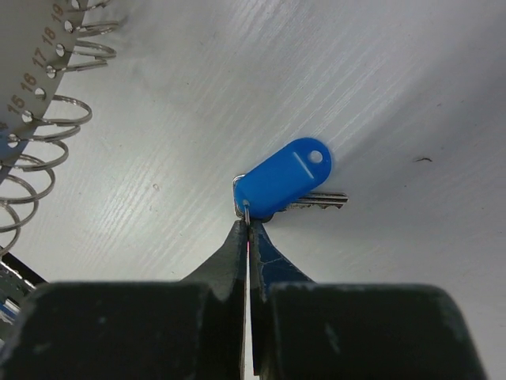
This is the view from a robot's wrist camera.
**Question:** Length of the blue-tagged key at (299, 168)?
(A) 4.8 centimeters
(B) 2.7 centimeters
(C) 1.5 centimeters
(D) 0.8 centimeters
**Answer:** A

**Question:** the blue-tagged key at (299, 168), width
Use cm.
**Answer:** 2.2 centimeters

